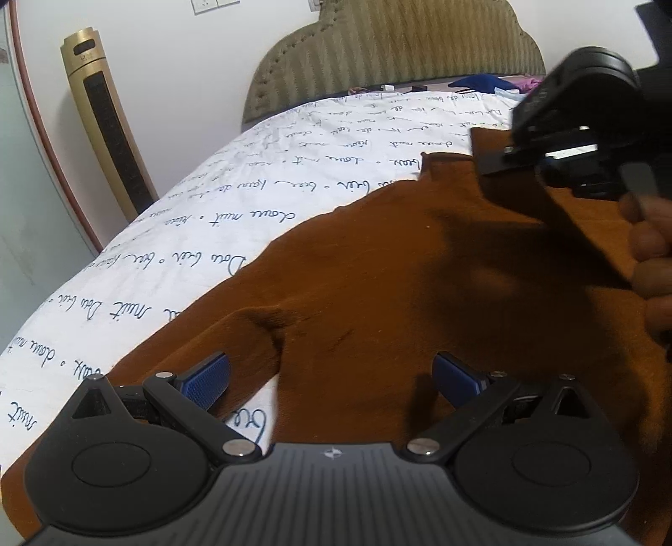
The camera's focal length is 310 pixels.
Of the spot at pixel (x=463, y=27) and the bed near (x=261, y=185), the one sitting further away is the spot at pixel (x=463, y=27).
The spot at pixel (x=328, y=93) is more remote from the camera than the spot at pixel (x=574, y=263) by 90 centimetres.
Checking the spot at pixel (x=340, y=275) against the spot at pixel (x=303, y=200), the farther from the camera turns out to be the spot at pixel (x=303, y=200).
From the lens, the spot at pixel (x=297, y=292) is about 22 centimetres away.
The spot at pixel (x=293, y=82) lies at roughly 101 centimetres from the camera.
